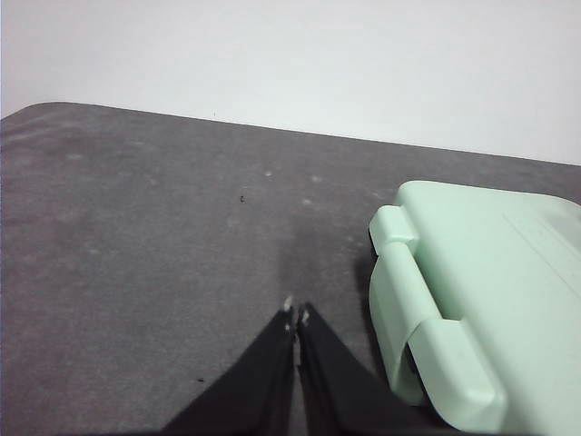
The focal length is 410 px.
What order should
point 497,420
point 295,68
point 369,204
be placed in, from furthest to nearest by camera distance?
1. point 295,68
2. point 369,204
3. point 497,420

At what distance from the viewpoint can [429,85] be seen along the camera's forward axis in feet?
2.24

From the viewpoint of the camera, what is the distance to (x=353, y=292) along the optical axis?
34.7cm

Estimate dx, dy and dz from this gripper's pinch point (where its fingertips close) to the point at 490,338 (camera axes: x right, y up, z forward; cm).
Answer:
(9.0, -2.7, 7.3)

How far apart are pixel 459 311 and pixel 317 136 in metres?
0.52

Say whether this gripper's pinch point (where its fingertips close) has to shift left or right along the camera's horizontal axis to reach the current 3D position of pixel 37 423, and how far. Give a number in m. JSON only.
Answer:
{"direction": "left", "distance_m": 0.137}

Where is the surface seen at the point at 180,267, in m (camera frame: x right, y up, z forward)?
(-0.097, -0.041, 0.343)

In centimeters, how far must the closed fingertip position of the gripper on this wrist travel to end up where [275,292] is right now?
21.4

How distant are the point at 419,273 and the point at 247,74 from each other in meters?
0.51

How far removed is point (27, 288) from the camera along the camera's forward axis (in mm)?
299

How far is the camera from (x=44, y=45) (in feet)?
2.05

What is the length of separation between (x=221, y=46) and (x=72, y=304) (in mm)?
478

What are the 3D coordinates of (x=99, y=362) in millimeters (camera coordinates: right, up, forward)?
(-121, -88, 254)

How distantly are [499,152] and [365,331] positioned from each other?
22.84 inches

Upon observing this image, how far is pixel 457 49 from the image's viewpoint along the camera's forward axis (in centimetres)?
65.3

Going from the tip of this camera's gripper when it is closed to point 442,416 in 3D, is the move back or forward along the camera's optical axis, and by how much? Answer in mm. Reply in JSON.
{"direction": "forward", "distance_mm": 59}

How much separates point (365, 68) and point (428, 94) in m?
0.12

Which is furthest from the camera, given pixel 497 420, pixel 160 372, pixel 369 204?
pixel 369 204

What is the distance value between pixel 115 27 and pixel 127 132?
165 millimetres

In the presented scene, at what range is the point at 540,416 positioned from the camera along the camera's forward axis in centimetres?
16.0

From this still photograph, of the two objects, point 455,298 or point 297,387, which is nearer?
point 455,298

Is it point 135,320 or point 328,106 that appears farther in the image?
point 328,106

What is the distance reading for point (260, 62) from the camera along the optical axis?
652 millimetres

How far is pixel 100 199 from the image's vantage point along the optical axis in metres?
0.42

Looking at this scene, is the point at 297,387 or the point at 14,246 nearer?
the point at 297,387

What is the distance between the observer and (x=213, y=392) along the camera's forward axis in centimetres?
7.6

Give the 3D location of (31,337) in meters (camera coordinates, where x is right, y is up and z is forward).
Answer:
(-0.168, -0.075, 0.262)
